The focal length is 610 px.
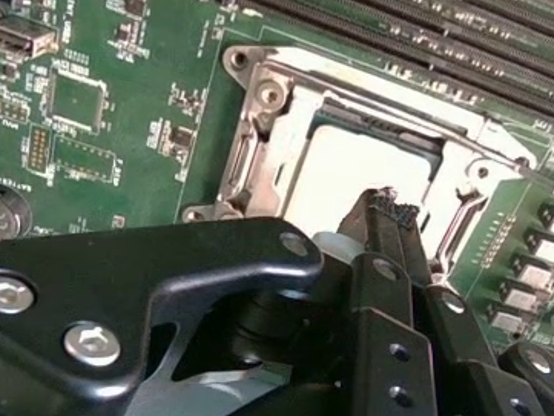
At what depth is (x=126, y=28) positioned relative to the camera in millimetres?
189

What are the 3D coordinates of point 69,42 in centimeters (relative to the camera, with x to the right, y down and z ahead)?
(-6.2, -4.9, 19.3)

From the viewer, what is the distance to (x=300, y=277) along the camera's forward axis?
0.351 feet

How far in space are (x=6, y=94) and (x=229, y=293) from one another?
0.449ft

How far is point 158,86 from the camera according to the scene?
0.196 meters

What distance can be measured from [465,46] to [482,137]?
2.9 centimetres

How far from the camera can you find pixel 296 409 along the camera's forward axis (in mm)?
81

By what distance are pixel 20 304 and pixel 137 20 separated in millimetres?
131

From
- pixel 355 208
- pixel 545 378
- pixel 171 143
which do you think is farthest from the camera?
pixel 171 143

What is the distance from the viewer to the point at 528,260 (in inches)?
7.92

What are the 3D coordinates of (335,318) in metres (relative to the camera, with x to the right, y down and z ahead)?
(0.011, 0.020, 0.109)

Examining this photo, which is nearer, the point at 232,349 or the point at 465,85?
the point at 232,349

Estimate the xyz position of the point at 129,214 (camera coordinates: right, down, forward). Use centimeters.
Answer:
(-5.1, 0.3, 21.6)

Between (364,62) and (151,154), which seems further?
(151,154)

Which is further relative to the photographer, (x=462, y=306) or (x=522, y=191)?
(x=522, y=191)

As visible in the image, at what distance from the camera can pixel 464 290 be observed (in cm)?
21.4

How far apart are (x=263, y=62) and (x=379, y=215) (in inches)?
2.49

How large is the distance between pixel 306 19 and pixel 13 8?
8.3cm

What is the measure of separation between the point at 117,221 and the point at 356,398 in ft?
0.514

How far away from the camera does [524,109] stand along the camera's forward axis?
0.591 feet

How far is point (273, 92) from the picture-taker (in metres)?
0.187

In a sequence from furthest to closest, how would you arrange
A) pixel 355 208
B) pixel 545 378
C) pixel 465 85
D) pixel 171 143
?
pixel 171 143, pixel 465 85, pixel 355 208, pixel 545 378

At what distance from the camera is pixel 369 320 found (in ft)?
0.314
